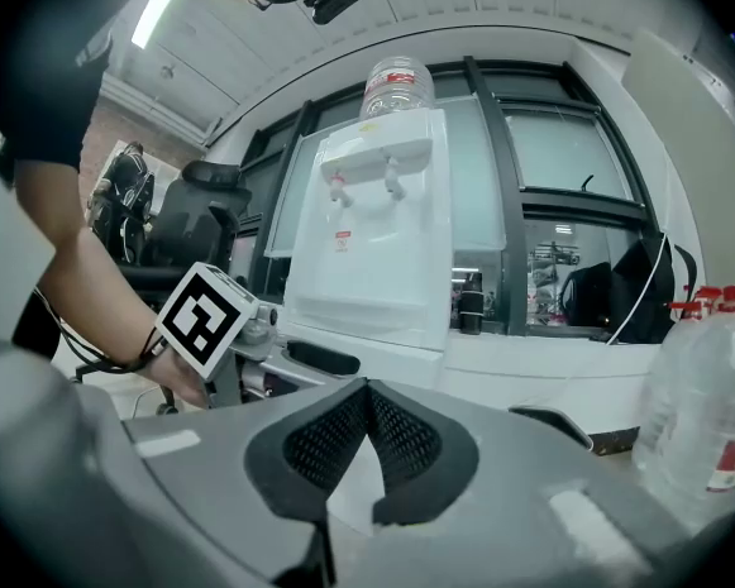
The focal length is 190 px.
what is distance of the point at (x=257, y=262) to the camera Answer: 137.6 centimeters
Depth check: which is nearer the camera, the dispenser @ (x=381, y=223) or the point at (x=357, y=315)? Answer: the point at (x=357, y=315)
distance camera the point at (x=289, y=176) Answer: 145.3 centimeters
Can you tell me whether the point at (x=209, y=200) or the point at (x=313, y=124) is closer to the camera? Answer: the point at (x=209, y=200)
300 centimeters — is the point at (x=263, y=269) closer than that to the camera? Write 1 for yes and 0 for no. Answer: 1
What depth would a depth sensor at the camera report for the point at (x=347, y=277)? Answer: 33.5 centimeters
